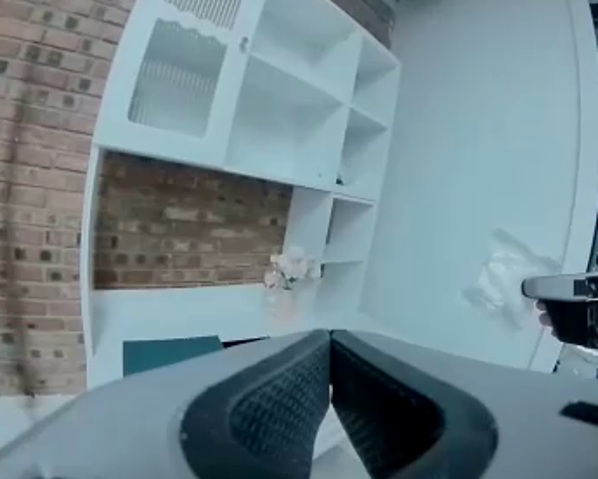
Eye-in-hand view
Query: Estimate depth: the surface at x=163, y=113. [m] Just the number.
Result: 0.518
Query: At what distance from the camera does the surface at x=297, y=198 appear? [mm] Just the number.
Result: 1051
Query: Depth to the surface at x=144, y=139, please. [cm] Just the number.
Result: 50.2
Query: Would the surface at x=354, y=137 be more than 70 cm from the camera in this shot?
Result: Yes
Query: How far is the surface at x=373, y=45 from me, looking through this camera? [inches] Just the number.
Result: 33.2
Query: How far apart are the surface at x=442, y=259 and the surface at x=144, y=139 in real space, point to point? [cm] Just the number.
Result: 122.5
